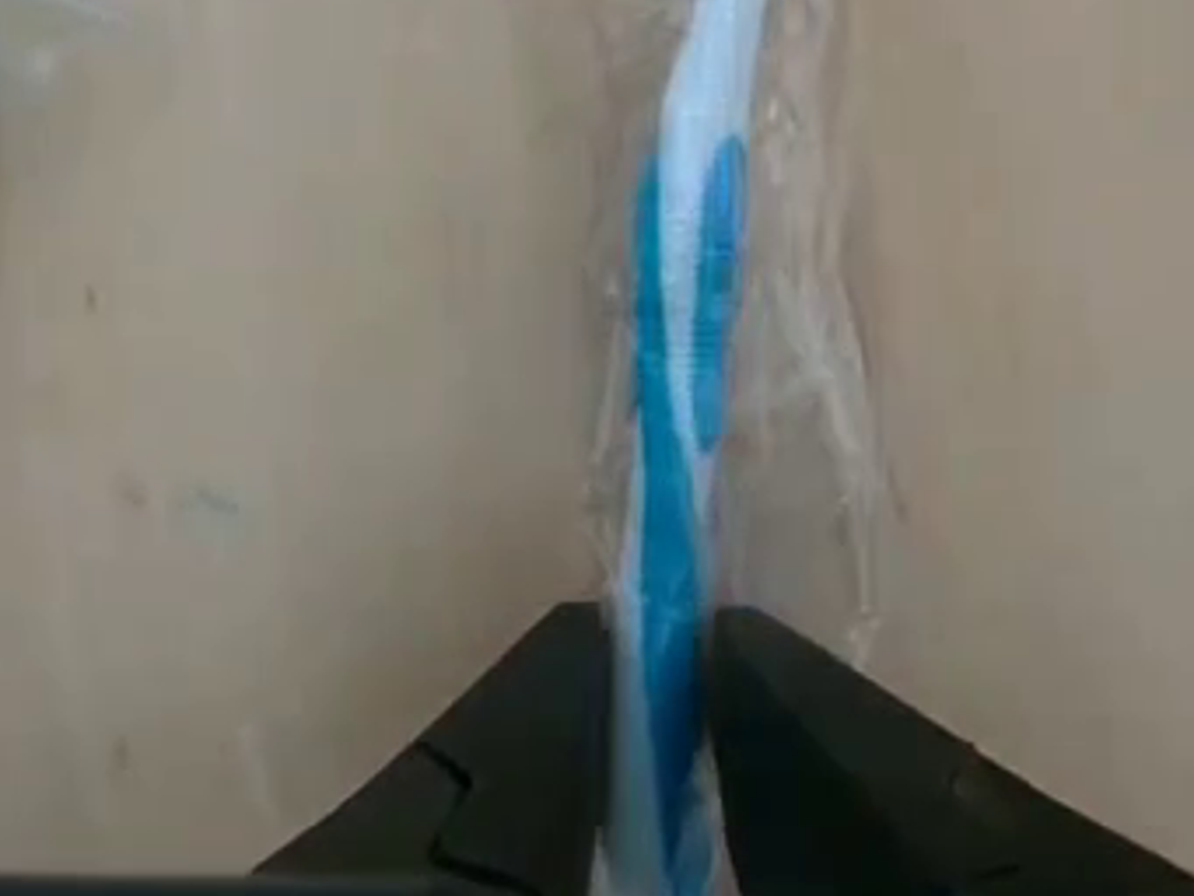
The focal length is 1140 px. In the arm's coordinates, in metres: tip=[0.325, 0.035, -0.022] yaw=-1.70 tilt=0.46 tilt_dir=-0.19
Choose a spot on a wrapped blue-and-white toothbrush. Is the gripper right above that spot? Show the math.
Wrapped blue-and-white toothbrush: at (684, 376)
Going straight down, the gripper lands at: (686, 652)
Gap right in the image ≈ -0.003 m
Gap up in the image ≈ 0.023 m
Image right, in the arm's axes = (cos(yaw), sin(yaw)) = (cos(-1.70), sin(-1.70)) = (-0.129, -0.992)
Image up, in the arm's axes = (-sin(yaw), cos(yaw)) = (0.992, -0.129)
Move = gap right × image right + gap up × image up = -0.003 × (-0.129, -0.992) + 0.023 × (0.992, -0.129) = (0.023, 0.000) m
Goal = tip + move = (0.325, 0.035) + (0.023, 0.000) = (0.348, 0.035) m
Distance to move = √(0.023² + 0.000²) = 0.023 m
Lined up (within 0.02 m)? 0.023 ≥ 0.02, so no
